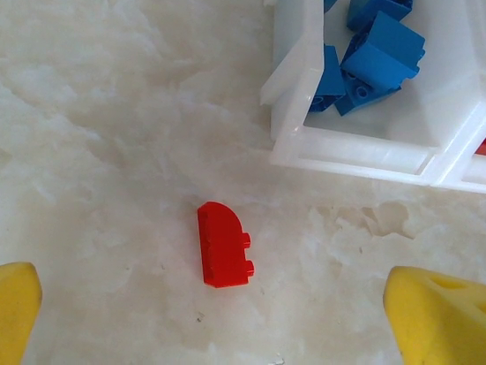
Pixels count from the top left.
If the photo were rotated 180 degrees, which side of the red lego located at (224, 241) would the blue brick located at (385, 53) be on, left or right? left
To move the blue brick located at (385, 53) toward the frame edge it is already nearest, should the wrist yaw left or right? left
